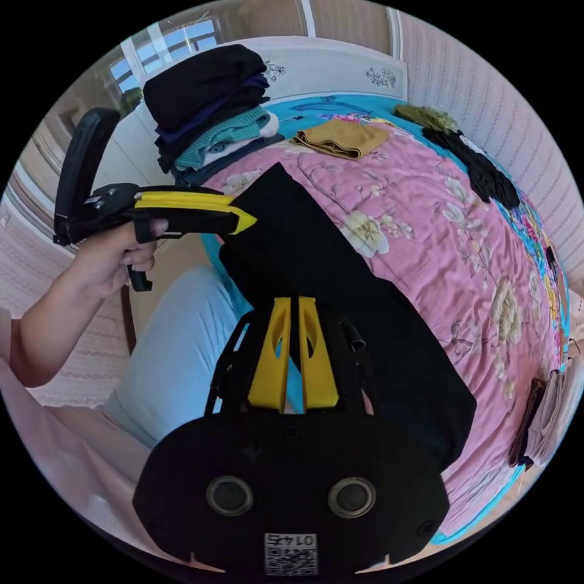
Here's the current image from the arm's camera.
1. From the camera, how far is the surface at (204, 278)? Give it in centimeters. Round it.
Depth: 35cm.
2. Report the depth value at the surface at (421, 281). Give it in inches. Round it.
About 10in from the camera.
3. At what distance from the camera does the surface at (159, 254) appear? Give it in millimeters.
Close to 1265mm.
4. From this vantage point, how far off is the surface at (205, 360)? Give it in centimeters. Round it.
29cm, roughly.
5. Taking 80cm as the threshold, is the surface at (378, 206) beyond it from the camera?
no
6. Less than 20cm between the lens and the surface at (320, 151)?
no
